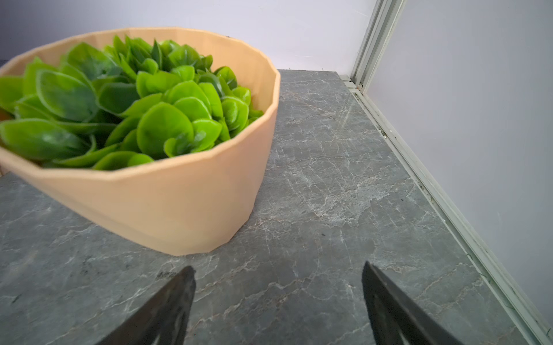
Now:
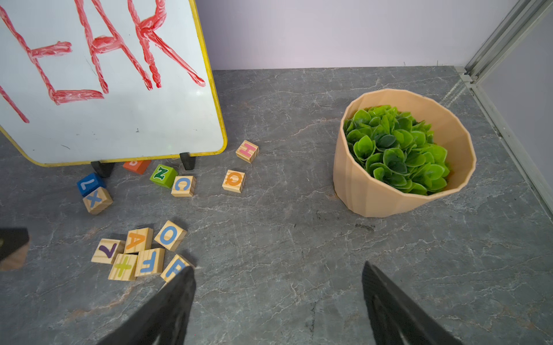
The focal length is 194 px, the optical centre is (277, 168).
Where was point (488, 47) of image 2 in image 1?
[363, 54]
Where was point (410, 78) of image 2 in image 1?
[290, 79]
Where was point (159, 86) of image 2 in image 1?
out of view
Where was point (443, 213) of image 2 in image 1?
[312, 230]
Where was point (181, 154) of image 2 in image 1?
out of view
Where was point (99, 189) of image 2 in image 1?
out of view
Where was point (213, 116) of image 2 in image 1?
out of view
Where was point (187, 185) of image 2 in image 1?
out of view
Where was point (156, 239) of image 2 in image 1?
out of view
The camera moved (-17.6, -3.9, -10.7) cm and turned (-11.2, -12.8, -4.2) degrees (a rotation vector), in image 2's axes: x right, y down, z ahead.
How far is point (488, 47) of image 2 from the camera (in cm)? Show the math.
In image 1: (363, 54)
Lens distortion: small, but non-square pixels can throw off triangulation
Depth ~ 42.8 cm
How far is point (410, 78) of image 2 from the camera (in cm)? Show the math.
In image 1: (290, 79)
Lens distortion: small, but non-square pixels can throw off triangulation
Depth ~ 43.1 cm
